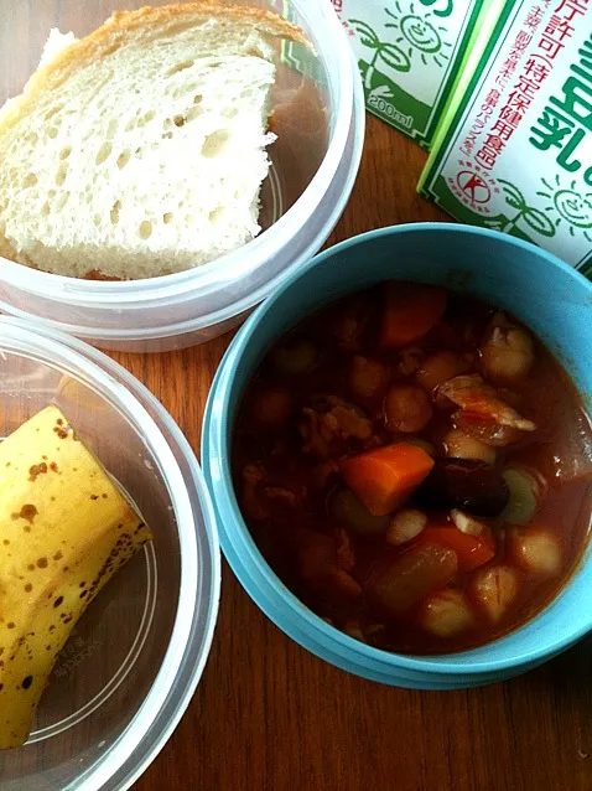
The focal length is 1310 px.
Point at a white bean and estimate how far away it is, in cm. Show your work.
Location: (507, 355)
Edges: (496, 382), (519, 327)
Size in the image = √((519 − 496)² + (382 − 327)²) = 60 px
Real size ≈ 1.3 cm
Distance = focal length × real size ÷ size in the image = 1310 × 1.3 ÷ 60 = 28.4 cm
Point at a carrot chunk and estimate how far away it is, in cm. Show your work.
Location: (387, 475)
Edges: (349, 487), (432, 459)
Size in the image = √((432 − 349)² + (487 − 459)²) = 88 px
Real size ≈ 1.9 cm
Distance = focal length × real size ÷ size in the image = 1310 × 1.9 ÷ 88 = 28.3 cm
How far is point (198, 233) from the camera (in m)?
0.287
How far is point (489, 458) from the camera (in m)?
0.287
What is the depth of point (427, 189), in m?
0.304
